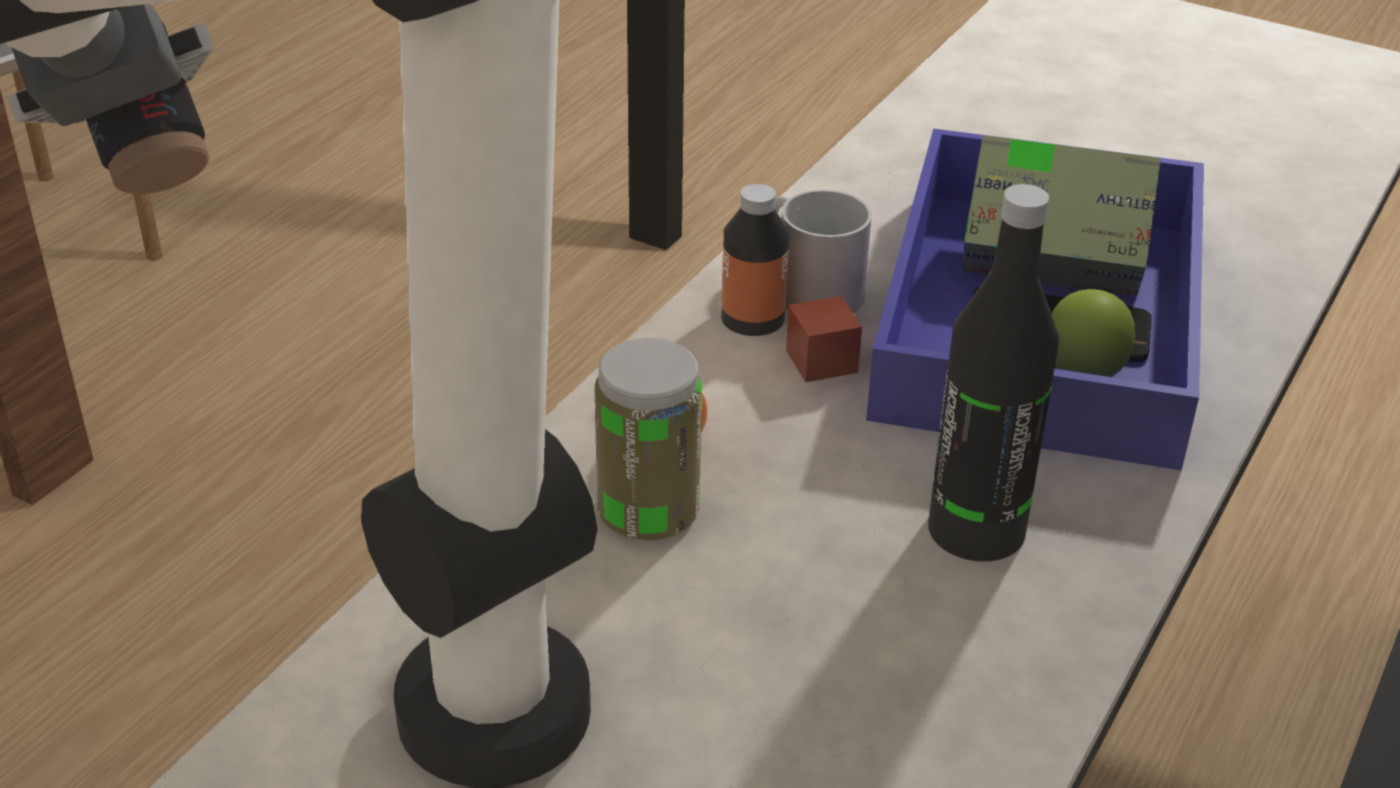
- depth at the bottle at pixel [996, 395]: 1.24 metres
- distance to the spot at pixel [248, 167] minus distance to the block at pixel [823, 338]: 1.89 metres
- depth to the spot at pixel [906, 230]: 1.57 metres
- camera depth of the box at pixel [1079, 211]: 1.59 metres
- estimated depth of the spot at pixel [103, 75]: 1.15 metres
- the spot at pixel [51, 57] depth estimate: 1.11 metres
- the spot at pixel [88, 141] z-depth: 3.45 metres
